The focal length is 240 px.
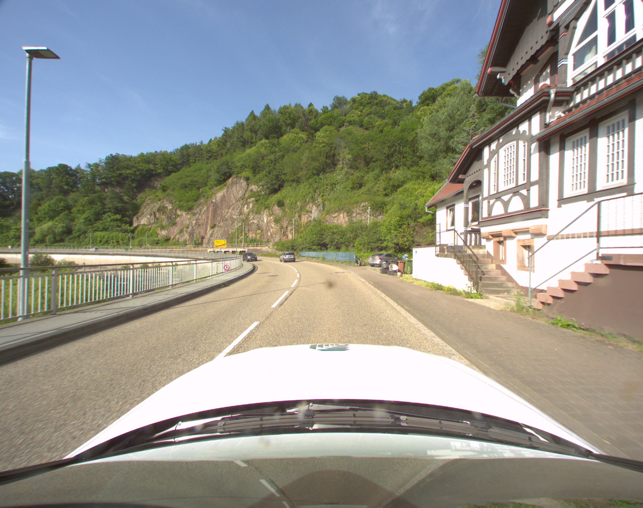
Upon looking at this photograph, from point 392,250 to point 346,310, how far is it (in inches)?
914

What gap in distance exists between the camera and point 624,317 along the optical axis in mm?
3934

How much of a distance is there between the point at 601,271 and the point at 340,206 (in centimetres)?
5444

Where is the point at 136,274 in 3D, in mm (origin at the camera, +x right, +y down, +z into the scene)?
(-6884, 781, 8720)

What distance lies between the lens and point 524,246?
731 centimetres

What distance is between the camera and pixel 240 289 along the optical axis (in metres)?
11.6

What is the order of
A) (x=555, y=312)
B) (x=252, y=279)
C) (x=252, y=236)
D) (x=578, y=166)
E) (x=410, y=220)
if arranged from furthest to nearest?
(x=252, y=236) > (x=410, y=220) > (x=252, y=279) > (x=578, y=166) > (x=555, y=312)

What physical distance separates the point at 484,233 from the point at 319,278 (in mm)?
9006

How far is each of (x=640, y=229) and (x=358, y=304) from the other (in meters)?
5.94

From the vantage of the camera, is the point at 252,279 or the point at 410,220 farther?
the point at 410,220

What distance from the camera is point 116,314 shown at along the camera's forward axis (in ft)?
20.2

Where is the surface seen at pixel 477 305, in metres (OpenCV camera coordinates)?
(3.87, 1.34, 6.16)

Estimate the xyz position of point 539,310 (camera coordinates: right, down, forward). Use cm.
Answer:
(489, 130, 550)

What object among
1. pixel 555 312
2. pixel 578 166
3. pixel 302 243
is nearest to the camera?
pixel 555 312

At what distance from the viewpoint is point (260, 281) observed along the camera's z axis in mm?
14965

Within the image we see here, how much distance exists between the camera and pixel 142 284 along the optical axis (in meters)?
9.03

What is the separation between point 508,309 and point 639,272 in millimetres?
2249

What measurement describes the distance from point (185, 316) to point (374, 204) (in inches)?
1905

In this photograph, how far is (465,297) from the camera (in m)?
7.56

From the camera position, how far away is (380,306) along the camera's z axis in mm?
6727

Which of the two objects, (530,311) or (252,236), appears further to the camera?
(252,236)

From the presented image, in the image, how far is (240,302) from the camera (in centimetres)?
803
